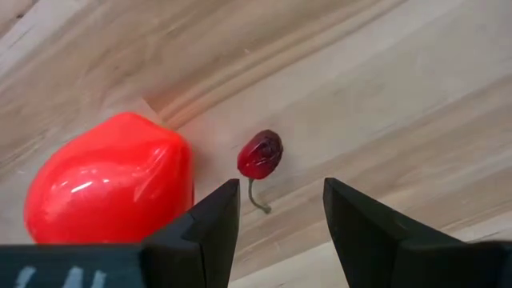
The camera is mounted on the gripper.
Q: If someone behind the camera can't find the glossy red fruit at (108, 188), should I say check to the left or right of the small dark red cherry at (260, 154)?
A. right
B. left
A: B
Q: If you reflected this image in a mirror held along its bottom edge, would the reflection show the small dark red cherry at (260, 154) to the left or right of the glossy red fruit at (108, 188)?
A. right
B. left
A: A
